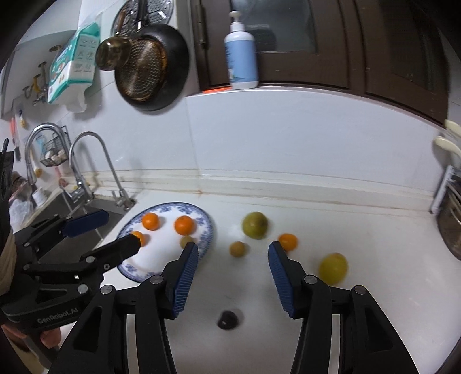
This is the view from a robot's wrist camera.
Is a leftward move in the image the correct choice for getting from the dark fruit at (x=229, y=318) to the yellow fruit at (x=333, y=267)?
no
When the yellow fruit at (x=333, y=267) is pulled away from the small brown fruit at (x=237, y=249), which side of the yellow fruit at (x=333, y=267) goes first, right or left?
right
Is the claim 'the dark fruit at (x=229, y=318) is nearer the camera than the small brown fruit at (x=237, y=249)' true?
yes
